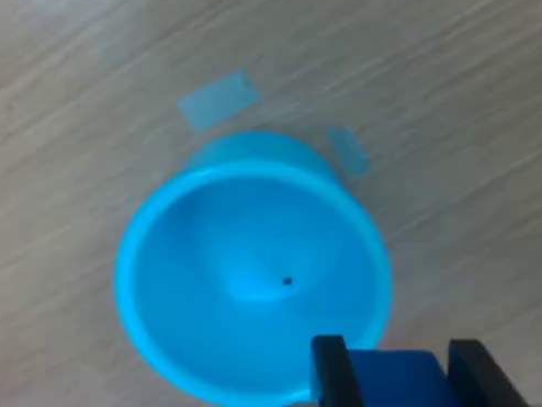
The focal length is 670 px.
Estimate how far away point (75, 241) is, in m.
0.318
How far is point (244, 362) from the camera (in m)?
0.272
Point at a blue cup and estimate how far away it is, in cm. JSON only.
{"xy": [250, 258], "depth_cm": 31.3}
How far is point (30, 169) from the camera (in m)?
0.308
